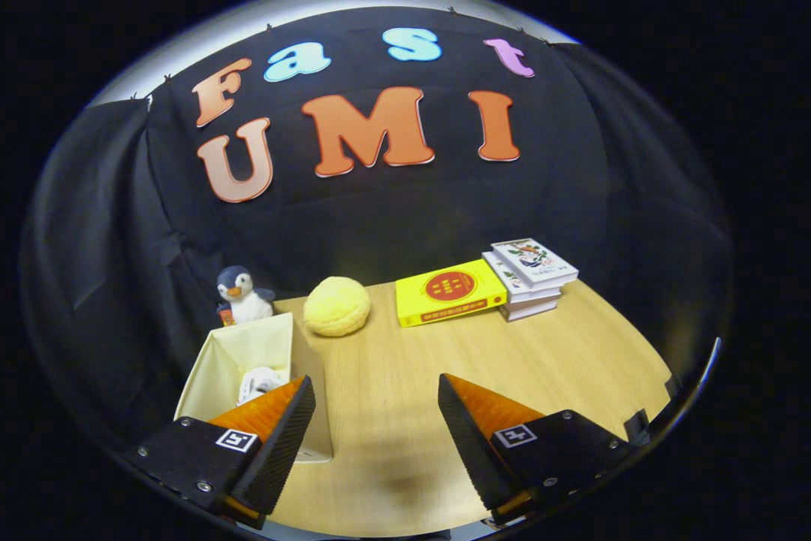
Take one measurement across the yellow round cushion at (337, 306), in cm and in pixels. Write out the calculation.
Actual span ~ 15.8 cm
Edges: (304, 306), (370, 306)
Span in the image = 370 - 304 = 66 px
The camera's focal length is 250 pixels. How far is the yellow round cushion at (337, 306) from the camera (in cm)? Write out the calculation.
Depth = focal length * actual span / span in the image = 250 * 15.8 / 66 = 59.8 cm
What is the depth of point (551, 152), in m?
0.583
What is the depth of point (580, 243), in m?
0.755
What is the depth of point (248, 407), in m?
0.097
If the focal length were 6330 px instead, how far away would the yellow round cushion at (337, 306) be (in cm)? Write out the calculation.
Depth = focal length * actual span / span in the image = 6330 * 15.8 / 66 = 1515.4 cm
